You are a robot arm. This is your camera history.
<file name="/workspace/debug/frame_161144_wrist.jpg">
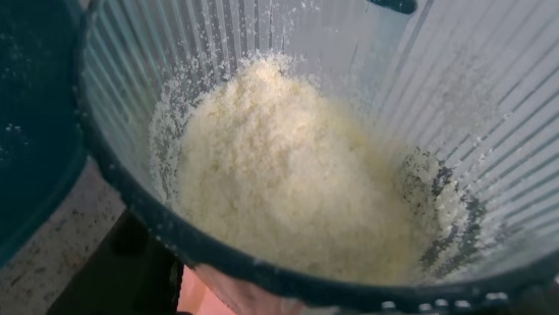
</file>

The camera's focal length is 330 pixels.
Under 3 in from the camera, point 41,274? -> no
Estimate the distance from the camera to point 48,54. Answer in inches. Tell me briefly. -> Along the camera's viewing axis, point 48,54 is 5.0 in out.
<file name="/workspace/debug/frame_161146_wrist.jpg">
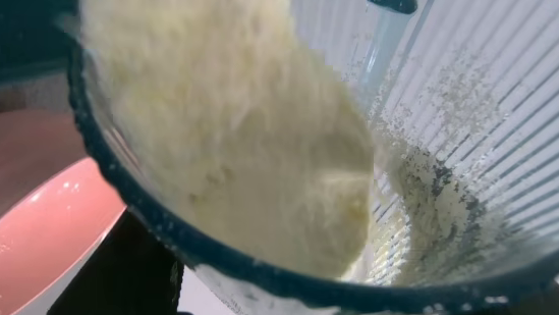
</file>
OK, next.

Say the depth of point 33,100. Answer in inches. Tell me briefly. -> Point 33,100 is at a depth of 7.4 in.
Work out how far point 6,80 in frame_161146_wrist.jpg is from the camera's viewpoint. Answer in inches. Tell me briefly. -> Point 6,80 in frame_161146_wrist.jpg is at a depth of 3.1 in.
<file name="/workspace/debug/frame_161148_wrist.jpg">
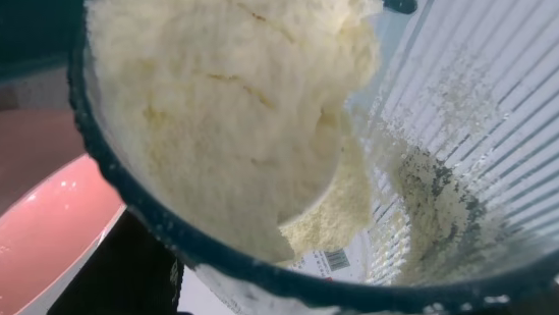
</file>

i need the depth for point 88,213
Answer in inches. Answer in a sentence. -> In this image, the depth of point 88,213 is roughly 10.1 in.
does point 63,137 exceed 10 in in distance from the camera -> no
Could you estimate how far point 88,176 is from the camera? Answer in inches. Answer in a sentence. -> The estimated depth of point 88,176 from the camera is 9.5 in.
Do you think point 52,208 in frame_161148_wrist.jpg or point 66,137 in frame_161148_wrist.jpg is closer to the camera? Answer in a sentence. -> Weighing point 52,208 in frame_161148_wrist.jpg against point 66,137 in frame_161148_wrist.jpg for camera distance, the nearer is point 66,137 in frame_161148_wrist.jpg.
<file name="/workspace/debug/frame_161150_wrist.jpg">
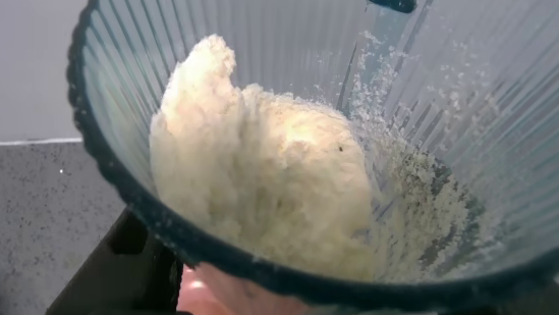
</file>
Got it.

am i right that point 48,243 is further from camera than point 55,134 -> no
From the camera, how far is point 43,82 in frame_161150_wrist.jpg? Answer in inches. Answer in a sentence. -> The range from the camera to point 43,82 in frame_161150_wrist.jpg is 11.5 in.
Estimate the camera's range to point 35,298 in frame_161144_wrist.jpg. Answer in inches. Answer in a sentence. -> Point 35,298 in frame_161144_wrist.jpg has a depth from the camera of 6.1 in.
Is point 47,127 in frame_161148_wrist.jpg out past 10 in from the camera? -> no
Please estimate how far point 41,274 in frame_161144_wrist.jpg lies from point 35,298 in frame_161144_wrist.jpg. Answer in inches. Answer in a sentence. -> Measured point to point, point 41,274 in frame_161144_wrist.jpg and point 35,298 in frame_161144_wrist.jpg are 0.4 in apart.
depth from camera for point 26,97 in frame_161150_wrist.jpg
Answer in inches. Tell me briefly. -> The depth of point 26,97 in frame_161150_wrist.jpg is 11.8 in.
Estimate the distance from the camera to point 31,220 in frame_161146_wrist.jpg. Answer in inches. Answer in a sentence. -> From where the picture was taken, point 31,220 in frame_161146_wrist.jpg is about 9.3 in away.
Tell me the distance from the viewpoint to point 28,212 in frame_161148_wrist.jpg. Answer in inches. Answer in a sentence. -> Along the camera's viewing axis, point 28,212 in frame_161148_wrist.jpg is 9.2 in out.
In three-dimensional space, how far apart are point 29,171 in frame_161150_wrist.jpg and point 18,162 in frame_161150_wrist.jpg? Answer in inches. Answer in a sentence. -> From point 29,171 in frame_161150_wrist.jpg to point 18,162 in frame_161150_wrist.jpg it is 0.7 in.
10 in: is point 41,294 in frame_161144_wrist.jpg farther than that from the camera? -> no
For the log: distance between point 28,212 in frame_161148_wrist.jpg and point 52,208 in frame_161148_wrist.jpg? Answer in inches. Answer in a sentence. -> The estimated distance from point 52,208 in frame_161148_wrist.jpg to point 28,212 in frame_161148_wrist.jpg is 0.6 in.
